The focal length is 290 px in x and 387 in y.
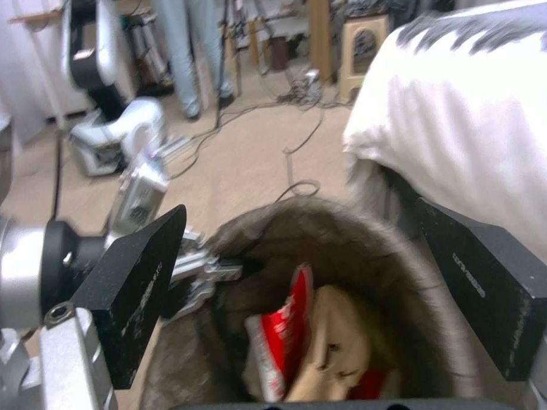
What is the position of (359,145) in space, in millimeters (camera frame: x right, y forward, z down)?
(248, 833, -128)

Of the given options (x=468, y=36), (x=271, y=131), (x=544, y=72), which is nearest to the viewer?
(x=544, y=72)

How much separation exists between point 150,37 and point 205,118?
1.26 m

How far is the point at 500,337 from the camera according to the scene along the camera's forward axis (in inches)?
3.33

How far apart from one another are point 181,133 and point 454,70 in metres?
1.94

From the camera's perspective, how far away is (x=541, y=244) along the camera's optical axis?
36.5cm

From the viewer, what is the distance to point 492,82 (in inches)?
17.24

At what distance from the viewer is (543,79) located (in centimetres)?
37.1

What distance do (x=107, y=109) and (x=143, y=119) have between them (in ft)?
0.66

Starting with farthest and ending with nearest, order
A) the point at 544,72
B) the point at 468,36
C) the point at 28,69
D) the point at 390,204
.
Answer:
the point at 28,69
the point at 390,204
the point at 468,36
the point at 544,72

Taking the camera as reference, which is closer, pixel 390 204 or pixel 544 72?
pixel 544 72

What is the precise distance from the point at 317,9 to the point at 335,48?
0.27 metres

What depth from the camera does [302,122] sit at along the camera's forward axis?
196.1 centimetres

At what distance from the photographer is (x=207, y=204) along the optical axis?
1.40 meters

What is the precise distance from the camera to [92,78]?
1.61 m

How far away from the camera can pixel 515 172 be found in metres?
0.39

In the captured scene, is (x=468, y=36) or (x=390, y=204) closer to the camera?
(x=468, y=36)

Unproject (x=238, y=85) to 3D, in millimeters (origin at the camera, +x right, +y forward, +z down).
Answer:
(-335, 2766, -850)

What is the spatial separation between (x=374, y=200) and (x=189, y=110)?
1762 millimetres

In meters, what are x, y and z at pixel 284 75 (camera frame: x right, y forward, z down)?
(0.109, 2.930, -0.984)

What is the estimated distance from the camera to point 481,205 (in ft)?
1.49

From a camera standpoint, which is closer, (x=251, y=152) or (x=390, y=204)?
(x=390, y=204)

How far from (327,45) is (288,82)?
1.519 feet
